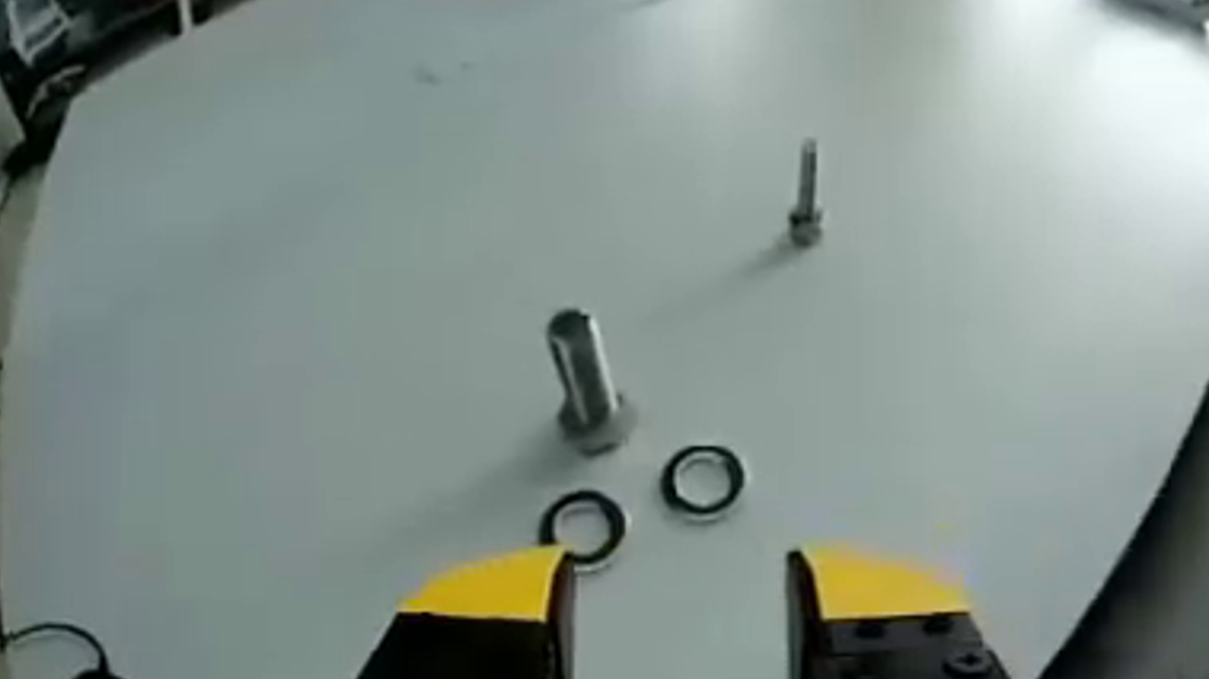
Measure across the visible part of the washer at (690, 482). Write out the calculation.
Actual size ≈ 3.3 cm
Edges: (661, 482), (744, 482)
Apparent size = 744 - 661 = 83 px
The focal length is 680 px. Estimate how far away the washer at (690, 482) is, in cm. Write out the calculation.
Depth = focal length × actual size / apparent size = 680 × 3.3 / 83 = 27.0 cm
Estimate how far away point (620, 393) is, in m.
0.290
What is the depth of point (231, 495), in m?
0.260
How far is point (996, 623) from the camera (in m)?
0.203
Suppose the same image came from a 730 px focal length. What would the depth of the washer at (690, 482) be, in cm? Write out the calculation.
Depth = focal length × actual size / apparent size = 730 × 3.3 / 83 = 29.0 cm
